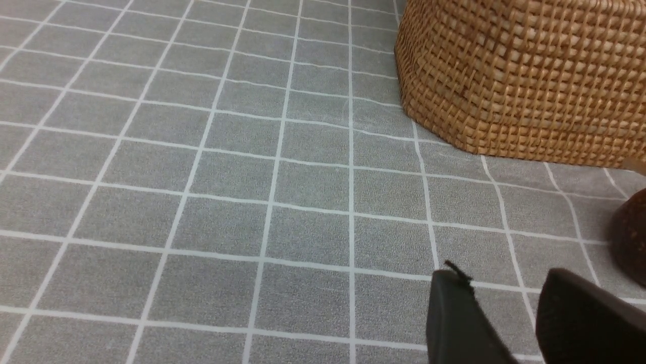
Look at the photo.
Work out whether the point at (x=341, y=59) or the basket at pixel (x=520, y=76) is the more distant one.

The point at (x=341, y=59).

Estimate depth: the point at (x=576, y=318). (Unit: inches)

Approximately 4.0 in.

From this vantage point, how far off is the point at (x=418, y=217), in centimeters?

Approximately 27.1 cm.

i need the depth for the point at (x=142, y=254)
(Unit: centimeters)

Approximately 22.2 cm.

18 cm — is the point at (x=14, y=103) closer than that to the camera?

No.

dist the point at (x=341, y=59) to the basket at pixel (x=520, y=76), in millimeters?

Approximately 157 mm.

